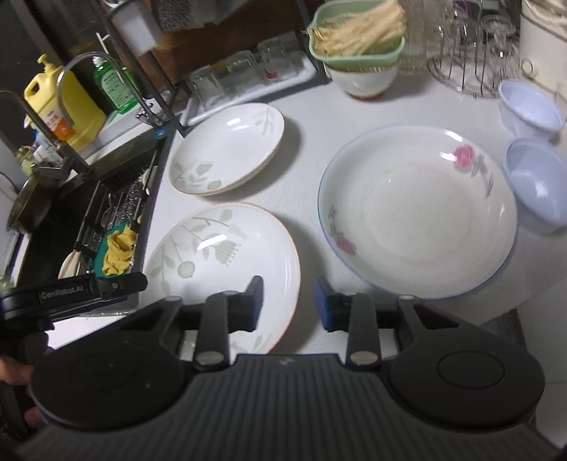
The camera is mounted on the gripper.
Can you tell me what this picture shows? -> It shows a kitchen counter beside a sink, with several large plates, bowls, glasses and bottles, seen from above a black gripper.
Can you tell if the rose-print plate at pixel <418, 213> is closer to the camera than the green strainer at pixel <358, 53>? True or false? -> true
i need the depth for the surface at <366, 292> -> around 22.1 cm
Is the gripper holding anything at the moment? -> No, its black jaws look empty.
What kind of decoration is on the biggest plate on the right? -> It has pink flowers with grayish leaves near the rim.
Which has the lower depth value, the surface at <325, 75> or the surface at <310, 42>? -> the surface at <310, 42>
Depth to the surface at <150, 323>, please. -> around 7.4 cm
